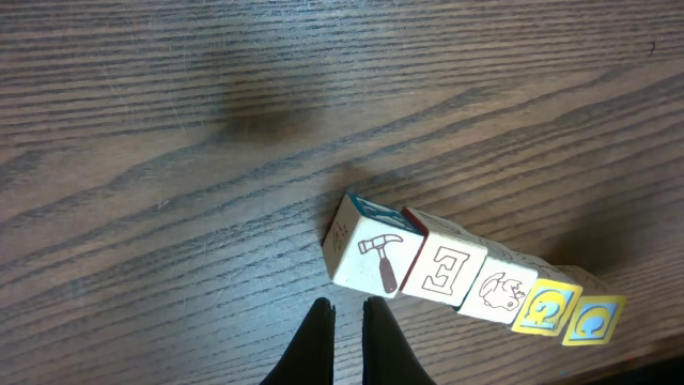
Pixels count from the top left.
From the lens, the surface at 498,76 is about 0.154 metres away.
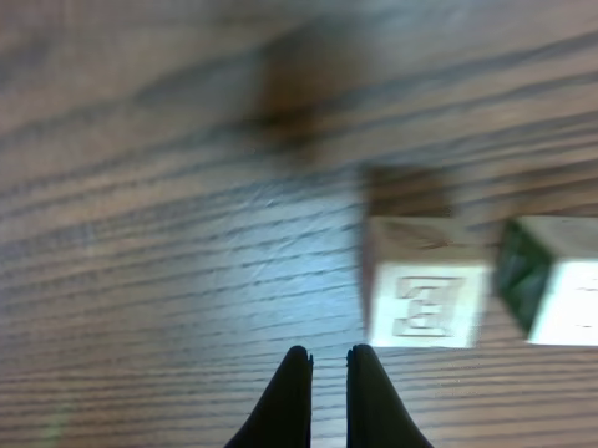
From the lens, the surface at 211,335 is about 0.155 metres away.
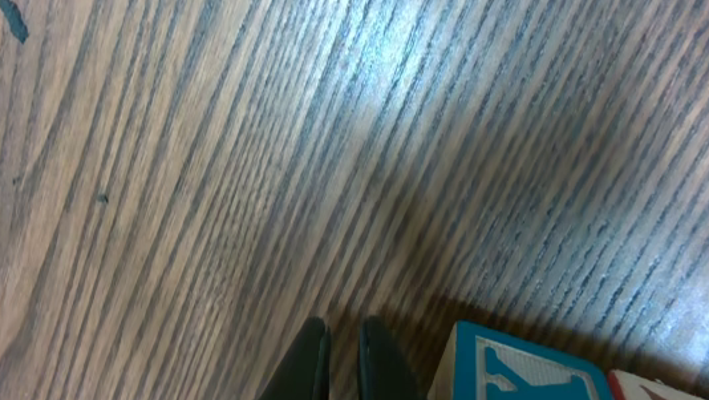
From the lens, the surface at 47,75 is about 0.114 metres away.
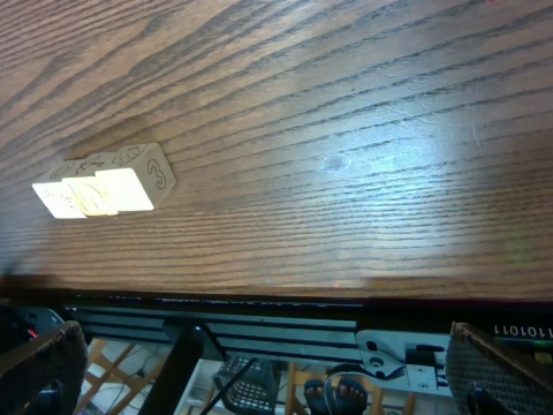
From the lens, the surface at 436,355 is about 0.240 metres away.
